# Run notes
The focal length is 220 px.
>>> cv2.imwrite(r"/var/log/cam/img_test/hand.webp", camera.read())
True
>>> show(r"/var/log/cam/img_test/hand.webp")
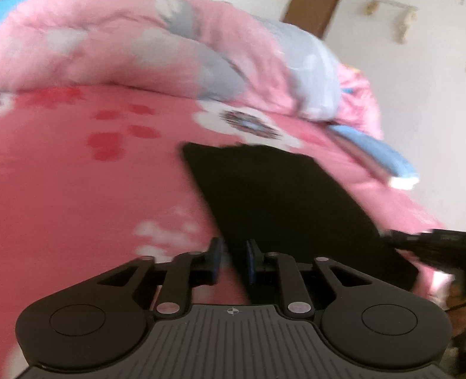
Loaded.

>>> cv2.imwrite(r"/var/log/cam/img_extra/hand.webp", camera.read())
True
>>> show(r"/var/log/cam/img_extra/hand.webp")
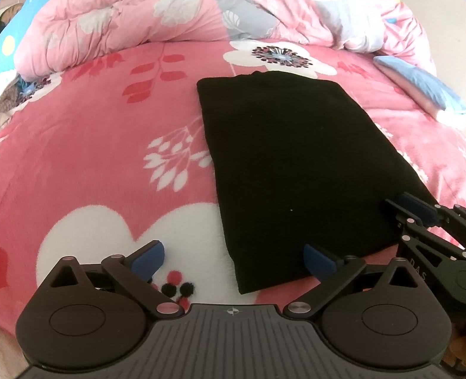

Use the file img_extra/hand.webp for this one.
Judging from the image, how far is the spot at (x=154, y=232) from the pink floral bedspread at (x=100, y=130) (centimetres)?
16.5 cm.
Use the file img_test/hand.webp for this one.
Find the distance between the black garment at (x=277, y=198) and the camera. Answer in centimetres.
23.4 cm.
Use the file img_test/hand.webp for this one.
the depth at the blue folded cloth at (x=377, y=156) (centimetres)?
52.4 cm.
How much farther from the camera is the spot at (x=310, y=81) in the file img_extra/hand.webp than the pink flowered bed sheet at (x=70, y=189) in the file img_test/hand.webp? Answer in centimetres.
14.7 cm.
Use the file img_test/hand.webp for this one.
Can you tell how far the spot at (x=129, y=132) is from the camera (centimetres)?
27.7 cm.
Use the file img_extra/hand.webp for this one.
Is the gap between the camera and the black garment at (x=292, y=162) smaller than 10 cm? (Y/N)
N.
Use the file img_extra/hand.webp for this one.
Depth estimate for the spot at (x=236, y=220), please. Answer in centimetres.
16.6 cm.
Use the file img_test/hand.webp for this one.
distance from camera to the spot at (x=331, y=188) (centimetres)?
30.1 cm.
